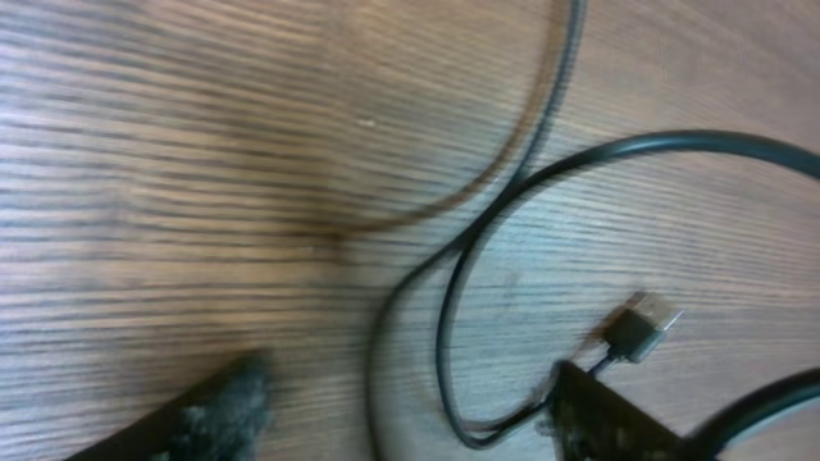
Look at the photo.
**Would the smaller plug seen at (x=636, y=332) go between two walls 30 mm apart? Return a boolean.**
True

